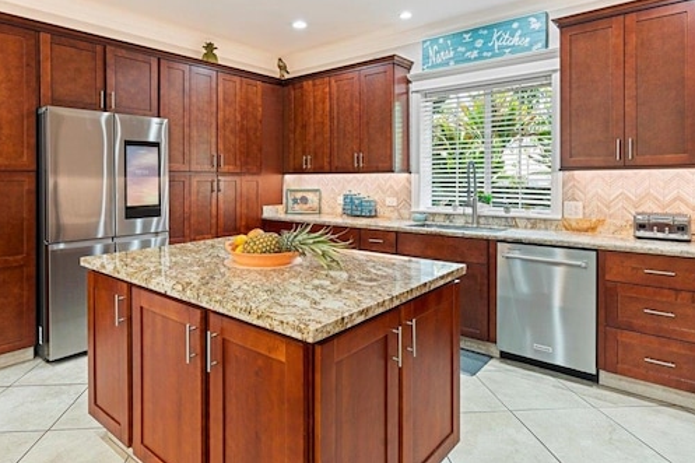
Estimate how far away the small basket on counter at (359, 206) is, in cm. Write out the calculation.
Edge pixels: (341, 205), (377, 205)
Real size ≈ 38.6 cm
Size in pixels = 377 - 341 = 36 px
Focal length ≈ 440 px
Distance from the camera = focal length × real size / size in pixels = 440 × 38.6 / 36 = 471.8 cm
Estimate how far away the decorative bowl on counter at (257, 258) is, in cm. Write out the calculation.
Edge pixels: (225, 248), (297, 258)
Real size ≈ 33.0 cm
Size in pixels = √((297 - 225)² + (258 - 248)²) = 73 px
Distance from the camera = focal length × real size / size in pixels = 440 × 33.0 / 73 = 198.9 cm
